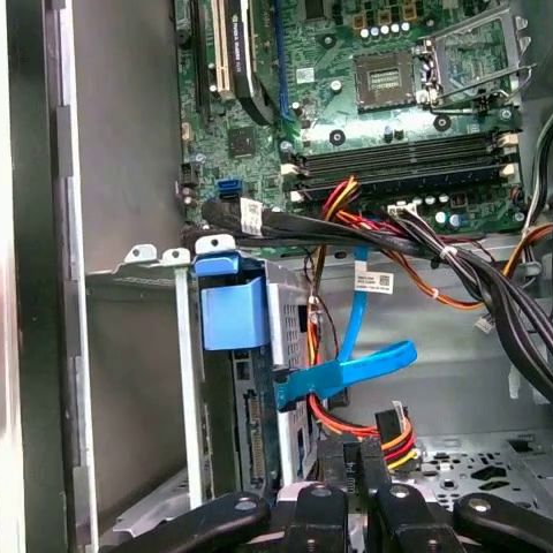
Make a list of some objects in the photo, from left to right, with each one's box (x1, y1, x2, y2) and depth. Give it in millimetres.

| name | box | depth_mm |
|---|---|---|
| silver metal bracket | [113, 470, 189, 538] | 223 |
| silver metal bracket | [124, 244, 158, 264] | 196 |
| silver metal bracket | [160, 248, 191, 270] | 193 |
| green motherboard | [175, 0, 524, 235] | 325 |
| black cable bundle | [187, 199, 431, 258] | 262 |
| silver metal bracket | [195, 234, 236, 256] | 191 |
| silver metal bracket | [425, 5, 535, 108] | 299 |

